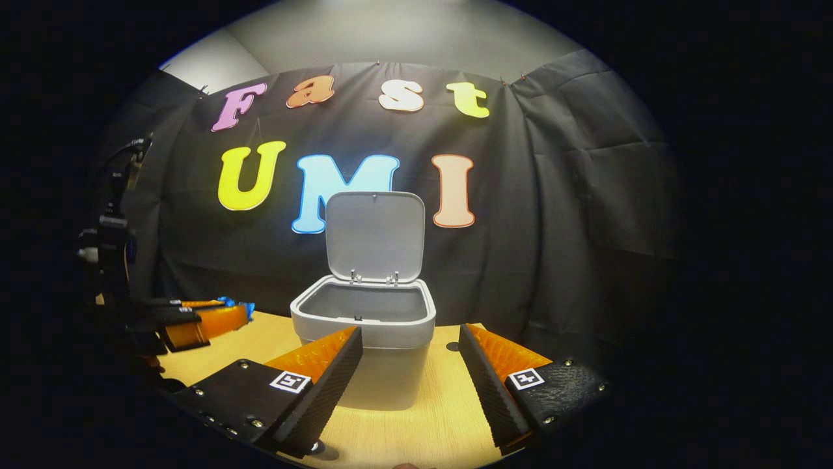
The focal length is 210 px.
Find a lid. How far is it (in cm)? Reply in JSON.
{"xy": [374, 232], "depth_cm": 38.1}
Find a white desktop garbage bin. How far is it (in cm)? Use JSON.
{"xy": [371, 297], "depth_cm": 39.5}
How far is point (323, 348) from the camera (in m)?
0.107
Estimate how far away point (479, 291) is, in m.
0.716
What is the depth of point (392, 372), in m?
0.221
